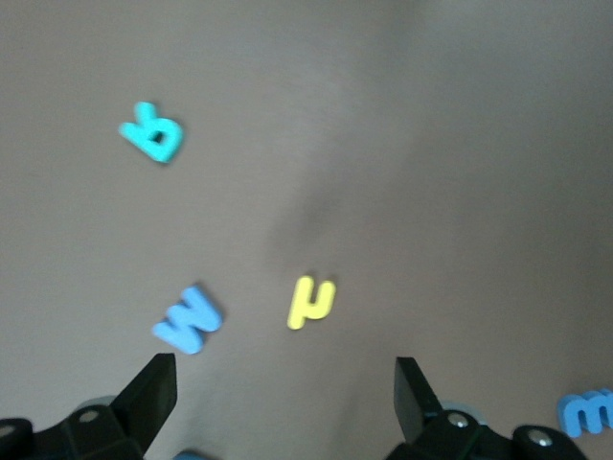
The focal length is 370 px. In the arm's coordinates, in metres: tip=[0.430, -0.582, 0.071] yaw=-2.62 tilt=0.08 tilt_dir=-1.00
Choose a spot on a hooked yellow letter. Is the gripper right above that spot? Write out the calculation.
Hooked yellow letter: at (303, 309)
Going straight down, the gripper lands at: (294, 330)
Error right in the image ~ 0.006 m
Error up in the image ~ 0.015 m
Image right, in the arm's axes = (cos(yaw), sin(yaw)) = (cos(-2.62), sin(-2.62)) = (-0.867, -0.498)
Image up, in the arm's axes = (-sin(yaw), cos(yaw)) = (0.498, -0.867)
Move = error right * image right + error up * image up = 0.006 * (-0.867, -0.498) + 0.015 * (0.498, -0.867) = (0.002, -0.016) m
New position = tip + move = (0.430, -0.582) + (0.002, -0.016) = (0.432, -0.598) m
Distance to move = sqrt(0.002**2 + (-0.016)**2) = 0.016 m
Lined up (within 0.02 m)? 0.016 < 0.02, so yes
